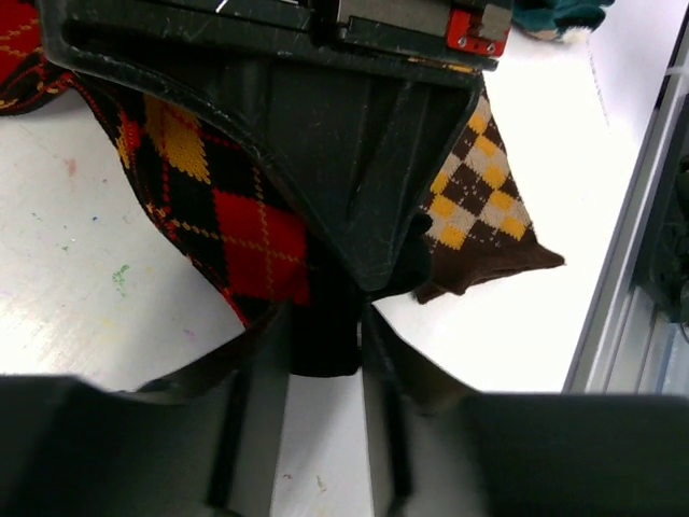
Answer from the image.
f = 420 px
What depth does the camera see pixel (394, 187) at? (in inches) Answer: That's 4.9 in.
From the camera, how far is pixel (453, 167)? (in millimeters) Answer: I'd say 201 mm.
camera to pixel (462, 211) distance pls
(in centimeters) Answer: Roughly 20.1 cm.
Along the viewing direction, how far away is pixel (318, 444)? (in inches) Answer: Close to 6.5 in.
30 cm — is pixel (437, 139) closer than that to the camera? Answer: yes
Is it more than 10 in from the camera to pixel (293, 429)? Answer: no
